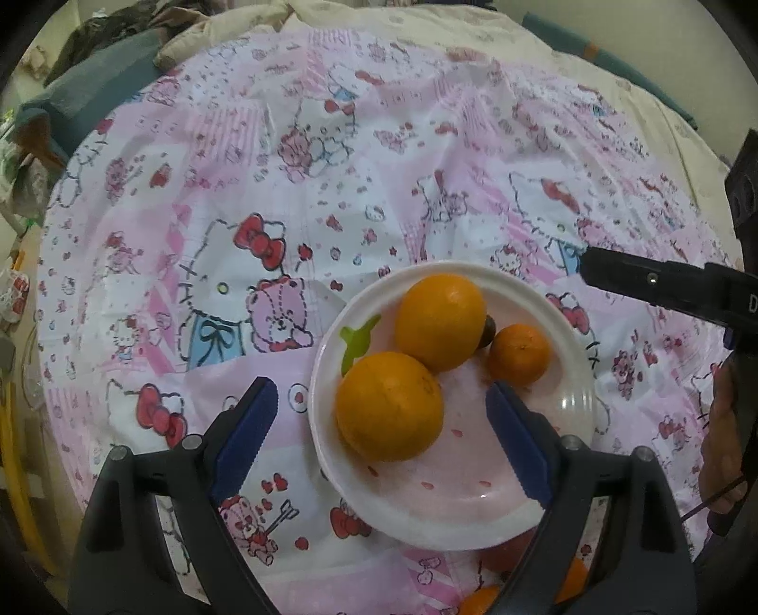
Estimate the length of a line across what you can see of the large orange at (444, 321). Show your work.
Real size ≈ 5.4 cm
Edges: (404, 295), (478, 344)
Size in the image = √((478 - 404)² + (344 - 295)²) = 89 px
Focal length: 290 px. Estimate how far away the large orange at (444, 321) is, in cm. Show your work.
Depth = focal length × real size / size in the image = 290 × 5.4 / 89 = 17.6 cm
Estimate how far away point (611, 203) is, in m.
0.26
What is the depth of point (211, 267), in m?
0.20
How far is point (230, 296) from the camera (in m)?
0.19
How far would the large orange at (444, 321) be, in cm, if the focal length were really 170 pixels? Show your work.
Depth = focal length × real size / size in the image = 170 × 5.4 / 89 = 10.3 cm
